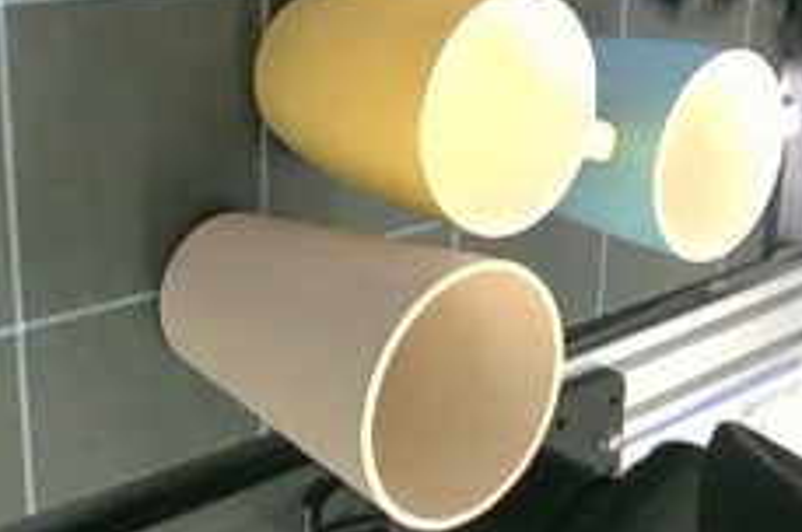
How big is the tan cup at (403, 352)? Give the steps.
Real size ≈ 13.6 cm
Edges: (225, 217), (535, 452)
Size in the image = sqrt((535 - 225)^2 + (452 - 217)^2) = 389 px
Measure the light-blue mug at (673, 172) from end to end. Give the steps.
Real size ≈ 7.5 cm
Edges: (656, 246), (702, 48)
Size in the image = sqrt((702 - 656)^2 + (246 - 48)^2) = 203 px
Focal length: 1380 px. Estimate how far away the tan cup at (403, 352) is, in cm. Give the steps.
Distance from the camera = focal length * real size / size in the image = 1380 * 13.6 / 389 = 48.2 cm
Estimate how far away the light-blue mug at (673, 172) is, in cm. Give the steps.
Distance from the camera = focal length * real size / size in the image = 1380 * 7.5 / 203 = 51.0 cm
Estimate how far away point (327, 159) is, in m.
0.481
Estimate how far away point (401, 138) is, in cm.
43.1
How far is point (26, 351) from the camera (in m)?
0.469
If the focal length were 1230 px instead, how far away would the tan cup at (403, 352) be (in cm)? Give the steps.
Distance from the camera = focal length * real size / size in the image = 1230 * 13.6 / 389 = 43.0 cm
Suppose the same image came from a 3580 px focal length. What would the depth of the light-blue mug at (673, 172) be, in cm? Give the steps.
Distance from the camera = focal length * real size / size in the image = 3580 * 7.5 / 203 = 132.3 cm
